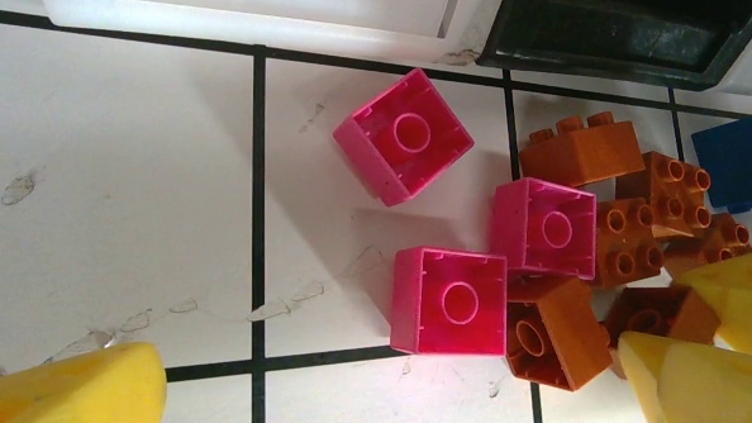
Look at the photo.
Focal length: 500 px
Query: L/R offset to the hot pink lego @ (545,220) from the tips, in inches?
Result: 1.9 inches right to line up with the hot pink lego @ (545,220).
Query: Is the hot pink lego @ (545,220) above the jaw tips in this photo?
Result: Yes.
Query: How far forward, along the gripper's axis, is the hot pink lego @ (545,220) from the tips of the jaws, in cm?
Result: 8.1 centimetres along the approach axis.
